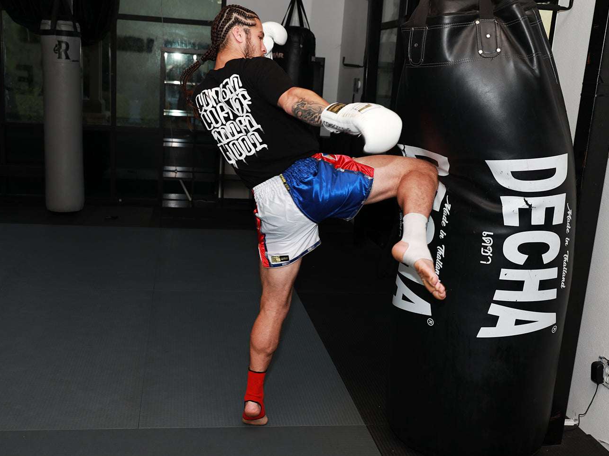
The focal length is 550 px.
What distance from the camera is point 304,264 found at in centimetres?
431

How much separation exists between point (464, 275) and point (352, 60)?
4538 mm

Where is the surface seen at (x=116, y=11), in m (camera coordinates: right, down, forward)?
(-2.03, -2.34, 6.00)

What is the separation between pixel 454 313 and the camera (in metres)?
1.74

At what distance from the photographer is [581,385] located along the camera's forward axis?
87.1 inches

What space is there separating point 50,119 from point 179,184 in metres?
1.70

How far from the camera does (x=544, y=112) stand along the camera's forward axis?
161 cm

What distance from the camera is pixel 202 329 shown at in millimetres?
2955

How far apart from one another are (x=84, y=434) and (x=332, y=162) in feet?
4.26

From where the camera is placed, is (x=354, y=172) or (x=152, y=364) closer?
(x=354, y=172)

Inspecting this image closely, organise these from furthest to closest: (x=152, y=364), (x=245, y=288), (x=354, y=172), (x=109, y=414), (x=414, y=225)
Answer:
(x=245, y=288) → (x=152, y=364) → (x=109, y=414) → (x=354, y=172) → (x=414, y=225)

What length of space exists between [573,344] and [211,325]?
1.80 metres

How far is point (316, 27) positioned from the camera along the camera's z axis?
6225 millimetres

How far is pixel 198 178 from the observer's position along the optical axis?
21.4 ft

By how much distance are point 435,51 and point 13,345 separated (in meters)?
2.31

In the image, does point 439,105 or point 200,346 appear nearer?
point 439,105

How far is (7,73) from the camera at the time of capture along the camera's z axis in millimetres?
6103

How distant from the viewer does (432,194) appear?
63.2 inches

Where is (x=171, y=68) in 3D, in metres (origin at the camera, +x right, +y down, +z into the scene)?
(-1.49, -1.79, 6.20)

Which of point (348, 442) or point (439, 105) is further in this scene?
point (348, 442)

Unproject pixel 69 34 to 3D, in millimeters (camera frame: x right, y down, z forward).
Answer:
(-2175, -1792, 5135)

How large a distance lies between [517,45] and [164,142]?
17.4 ft

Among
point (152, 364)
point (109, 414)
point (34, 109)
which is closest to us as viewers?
point (109, 414)
